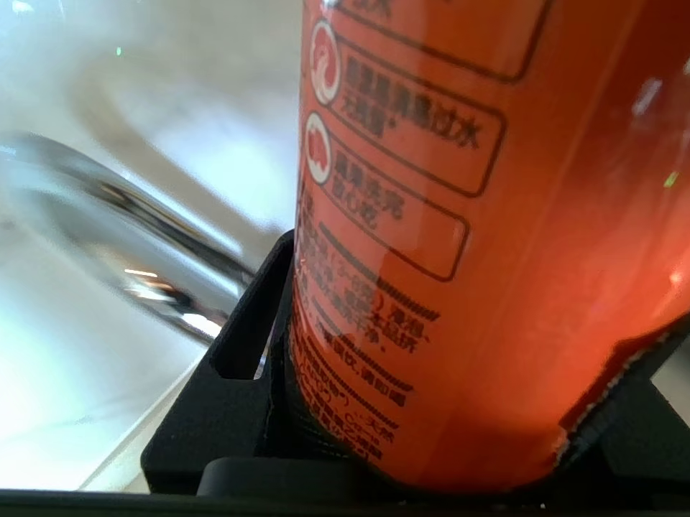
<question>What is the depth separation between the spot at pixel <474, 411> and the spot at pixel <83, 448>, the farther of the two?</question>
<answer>About 43.2 cm</answer>
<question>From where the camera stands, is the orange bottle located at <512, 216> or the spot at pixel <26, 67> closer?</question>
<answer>The orange bottle located at <512, 216></answer>
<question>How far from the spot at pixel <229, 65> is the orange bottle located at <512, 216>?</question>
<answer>About 36.3 cm</answer>
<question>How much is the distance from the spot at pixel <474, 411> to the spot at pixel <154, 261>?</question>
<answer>About 13.4 cm</answer>
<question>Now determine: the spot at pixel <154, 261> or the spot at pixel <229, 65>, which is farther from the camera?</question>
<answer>The spot at pixel <229, 65></answer>
